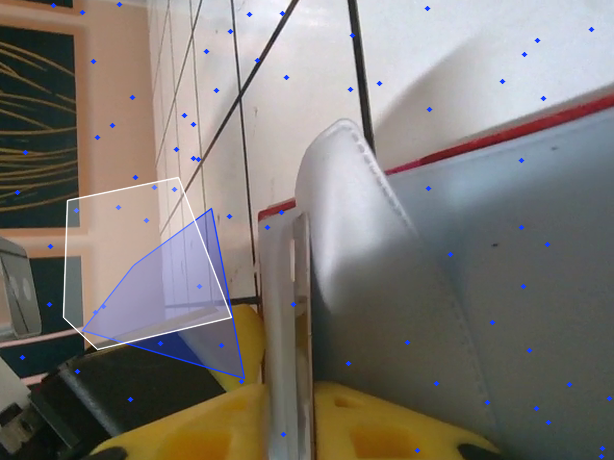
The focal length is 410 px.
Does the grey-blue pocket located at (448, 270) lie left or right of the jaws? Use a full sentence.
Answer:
Aligning the TCP with the grey-blue pocket located at (448, 270) requires a shift to the right.
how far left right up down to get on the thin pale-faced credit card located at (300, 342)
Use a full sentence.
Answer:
You point straight at the thin pale-faced credit card located at (300, 342) after moving 0.1 inches right and 0.3 inches up.
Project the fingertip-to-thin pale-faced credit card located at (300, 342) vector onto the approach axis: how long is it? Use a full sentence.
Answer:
Along where the gripper points, the separation between its tips and the thin pale-faced credit card located at (300, 342) is 0.5 inches.
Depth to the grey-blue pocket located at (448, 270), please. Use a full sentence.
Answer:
The photo places the grey-blue pocket located at (448, 270) at a depth of 3.0 inches.
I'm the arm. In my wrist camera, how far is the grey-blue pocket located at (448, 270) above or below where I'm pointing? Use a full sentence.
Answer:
In end-effector coordinates, the vertical delta from the gripper's pointing axis to the grey-blue pocket located at (448, 270) is 1.4 inches up.
